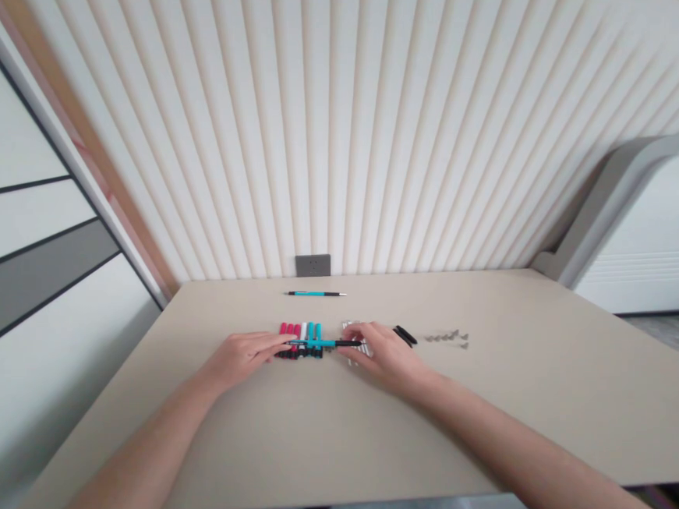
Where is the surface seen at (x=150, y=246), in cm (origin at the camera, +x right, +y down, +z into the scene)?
(-43.4, -2.4, 52.1)

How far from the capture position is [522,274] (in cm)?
74.4

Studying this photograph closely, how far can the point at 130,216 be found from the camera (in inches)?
17.94

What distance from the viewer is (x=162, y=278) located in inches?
23.45

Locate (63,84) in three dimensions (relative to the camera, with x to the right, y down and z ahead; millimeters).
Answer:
(-398, -326, 290)

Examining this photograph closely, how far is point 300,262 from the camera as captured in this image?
0.615 m

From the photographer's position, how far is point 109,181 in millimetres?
399

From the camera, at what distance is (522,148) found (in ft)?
1.644

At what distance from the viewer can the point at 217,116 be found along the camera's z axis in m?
0.360

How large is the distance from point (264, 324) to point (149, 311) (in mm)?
327

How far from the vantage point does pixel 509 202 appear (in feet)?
1.948

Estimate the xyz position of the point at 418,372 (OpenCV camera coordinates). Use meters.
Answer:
(0.099, 0.199, 0.347)

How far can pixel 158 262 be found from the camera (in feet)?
1.827
